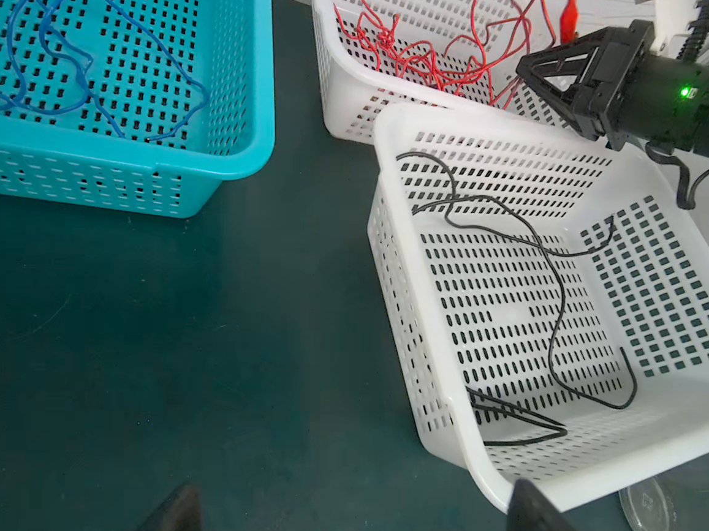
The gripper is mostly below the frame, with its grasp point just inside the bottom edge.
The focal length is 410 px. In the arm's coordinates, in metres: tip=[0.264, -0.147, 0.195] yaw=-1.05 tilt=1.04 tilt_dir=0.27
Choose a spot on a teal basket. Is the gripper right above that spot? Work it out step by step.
Teal basket: pixel (26, 140)
Where the gripper would land: (224, 528)
Gap right in the image ≈ -0.124 m
Gap up in the image ≈ 0.144 m
Image right, in the arm's axes = (cos(yaw), sin(yaw)) = (cos(-1.05), sin(-1.05)) = (0.498, -0.867)
Image up, in the arm's axes = (-sin(yaw), cos(yaw)) = (0.867, 0.498)
Move = gap right · image right + gap up · image up = -0.124 · (0.498, -0.867) + 0.144 · (0.867, 0.498) = (0.063, 0.179) m
Target = tip + move = (0.264, -0.147) + (0.063, 0.179) = (0.327, 0.032) m
Distance to move = √(0.063² + 0.179²) = 0.190 m
Lined up (within 0.02 m)? 0.190 ≥ 0.02, so no
